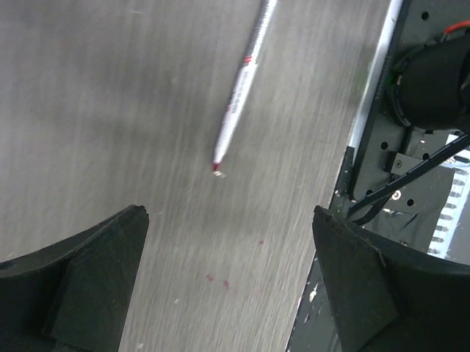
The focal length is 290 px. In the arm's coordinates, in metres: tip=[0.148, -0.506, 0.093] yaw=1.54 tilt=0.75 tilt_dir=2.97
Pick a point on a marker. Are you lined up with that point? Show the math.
Marker: pixel (245, 77)
Where the gripper would land, going straight down: (217, 188)
Offset right in the image ≈ 0.019 m
Offset up in the image ≈ 0.082 m
Image right, in the arm's axes = (cos(yaw), sin(yaw)) = (cos(1.54), sin(1.54)) = (0.031, 1.000)
Image up, in the arm's axes = (-sin(yaw), cos(yaw)) = (-1.000, 0.031)
Move = offset right × image right + offset up × image up = 0.019 × (0.031, 1.000) + 0.082 × (-1.000, 0.031) = (-0.081, 0.022) m
Goal = tip + move = (0.148, -0.506) + (-0.081, 0.022) = (0.067, -0.484) m
Distance to move = √((-0.081)² + 0.022²) = 0.084 m
Lined up (within 0.02 m)? 0.084 ≥ 0.02, so no
